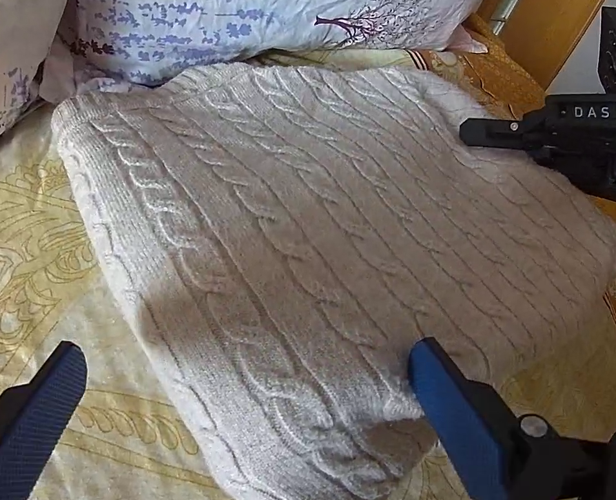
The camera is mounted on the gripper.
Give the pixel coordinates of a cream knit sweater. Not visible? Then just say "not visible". (316, 228)
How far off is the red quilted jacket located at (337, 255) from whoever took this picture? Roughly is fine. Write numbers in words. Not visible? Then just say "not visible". not visible
